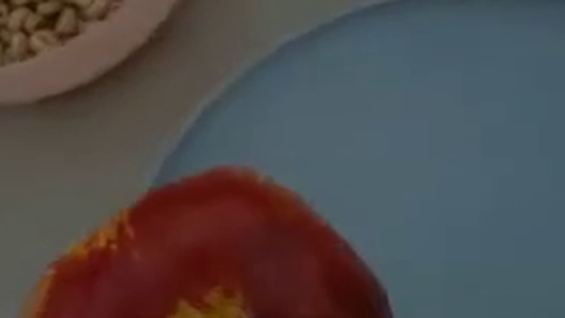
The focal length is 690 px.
- which of the small red apple @ (x=128, y=312) and the surface at (x=337, y=86) does the camera see from farther away
- the surface at (x=337, y=86)
- At what distance from the camera does the surface at (x=476, y=28) appear? Use cm. Round it.
- roughly 28 cm
- Can you tell me whether the surface at (x=137, y=244) or the surface at (x=118, y=129) is closer to the camera?
- the surface at (x=137, y=244)
- Estimate the camera's range to the surface at (x=502, y=203). Use cm. Round it.
- roughly 26 cm
